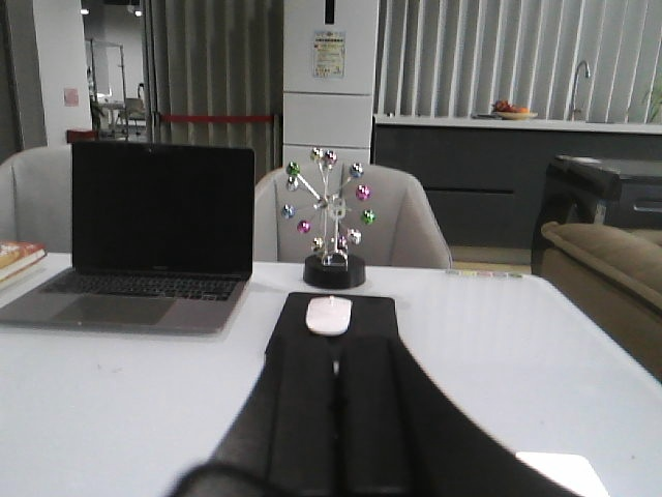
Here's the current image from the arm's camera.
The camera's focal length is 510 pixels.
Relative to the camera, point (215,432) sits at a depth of eighteen inches.
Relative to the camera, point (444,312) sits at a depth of thirty inches.
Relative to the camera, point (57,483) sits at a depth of sixteen inches.
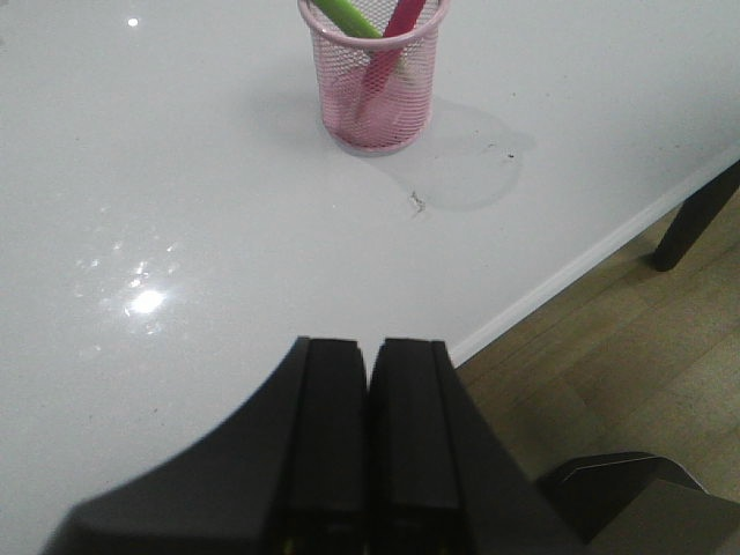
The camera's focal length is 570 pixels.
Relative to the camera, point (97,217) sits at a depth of fifteen inches.
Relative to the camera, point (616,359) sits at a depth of forty-four inches.
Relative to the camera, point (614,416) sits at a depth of forty-two inches.
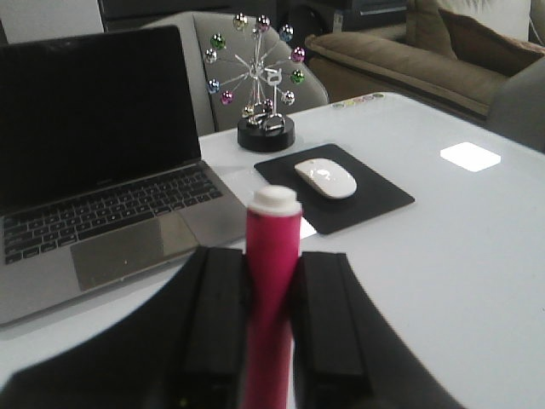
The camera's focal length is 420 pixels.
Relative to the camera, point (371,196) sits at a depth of twenty-four inches.
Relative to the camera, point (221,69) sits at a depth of thirty-seven inches.
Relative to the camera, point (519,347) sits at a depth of sixteen inches.
